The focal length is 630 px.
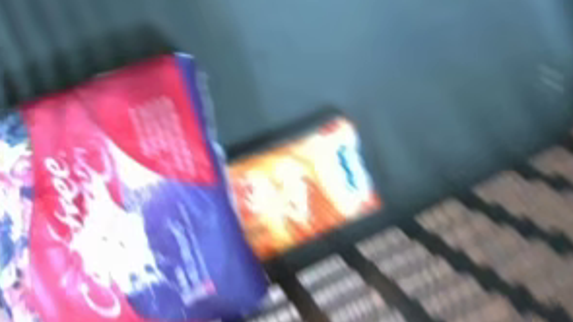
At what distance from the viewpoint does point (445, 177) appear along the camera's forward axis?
0.38 m

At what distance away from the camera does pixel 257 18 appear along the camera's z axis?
1.140 feet

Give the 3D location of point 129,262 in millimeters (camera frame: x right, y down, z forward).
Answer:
(-71, 46, 280)

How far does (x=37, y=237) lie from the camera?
0.27m

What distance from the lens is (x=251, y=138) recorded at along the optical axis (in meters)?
0.35

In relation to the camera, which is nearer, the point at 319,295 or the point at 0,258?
the point at 0,258

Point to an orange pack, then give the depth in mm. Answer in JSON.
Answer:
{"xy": [303, 187], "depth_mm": 337}

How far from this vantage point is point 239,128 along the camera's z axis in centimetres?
35.1

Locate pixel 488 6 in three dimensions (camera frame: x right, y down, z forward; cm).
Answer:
(11.3, -8.8, 37.8)

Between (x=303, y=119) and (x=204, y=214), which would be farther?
(x=303, y=119)

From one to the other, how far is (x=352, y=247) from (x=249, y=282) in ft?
0.22

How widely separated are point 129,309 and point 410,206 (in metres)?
0.17

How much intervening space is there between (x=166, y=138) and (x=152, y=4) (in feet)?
0.29

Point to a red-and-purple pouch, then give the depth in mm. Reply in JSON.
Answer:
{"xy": [103, 225], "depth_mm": 278}

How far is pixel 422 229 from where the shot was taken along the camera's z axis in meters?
0.34

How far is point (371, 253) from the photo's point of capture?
12.94 inches

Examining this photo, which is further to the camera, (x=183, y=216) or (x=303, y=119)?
(x=303, y=119)

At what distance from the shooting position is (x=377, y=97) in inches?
14.50

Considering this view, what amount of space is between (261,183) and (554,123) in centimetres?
17.3
